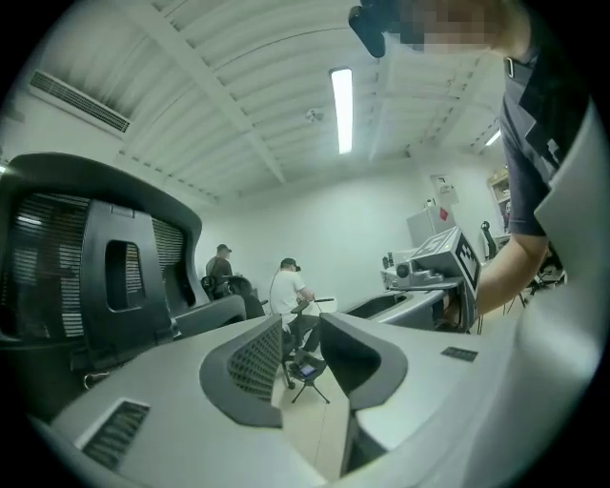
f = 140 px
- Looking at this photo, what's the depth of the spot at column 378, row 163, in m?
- 2.35 metres
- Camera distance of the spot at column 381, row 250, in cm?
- 218 centimetres
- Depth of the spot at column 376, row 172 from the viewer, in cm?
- 233 centimetres
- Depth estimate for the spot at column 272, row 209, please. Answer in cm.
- 274 centimetres
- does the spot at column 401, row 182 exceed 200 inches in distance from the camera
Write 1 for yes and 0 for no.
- 0
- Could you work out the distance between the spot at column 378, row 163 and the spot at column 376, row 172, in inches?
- 9 inches
